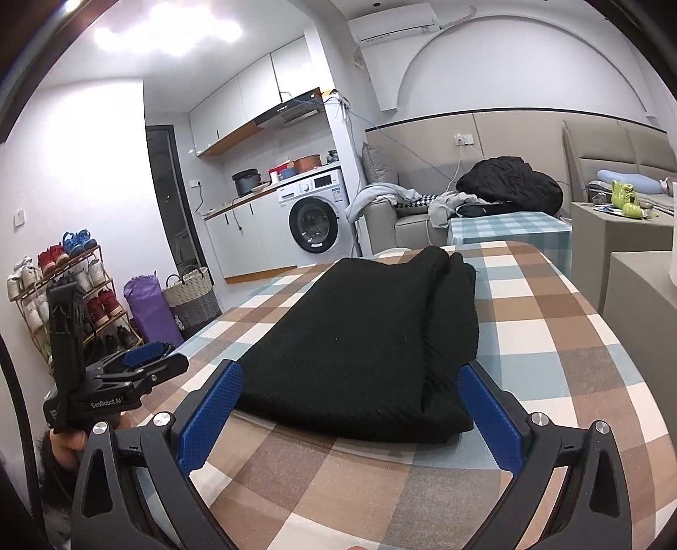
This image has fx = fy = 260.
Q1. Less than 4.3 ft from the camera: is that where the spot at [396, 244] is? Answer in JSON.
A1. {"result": false}

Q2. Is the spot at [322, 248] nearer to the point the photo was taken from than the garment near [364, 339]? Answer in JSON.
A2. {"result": false}

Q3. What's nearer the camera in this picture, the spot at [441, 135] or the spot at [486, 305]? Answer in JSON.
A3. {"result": "spot at [486, 305]"}

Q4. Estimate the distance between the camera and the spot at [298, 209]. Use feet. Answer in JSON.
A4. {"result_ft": 7.5}

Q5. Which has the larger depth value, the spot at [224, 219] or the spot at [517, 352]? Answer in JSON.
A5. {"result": "spot at [224, 219]"}

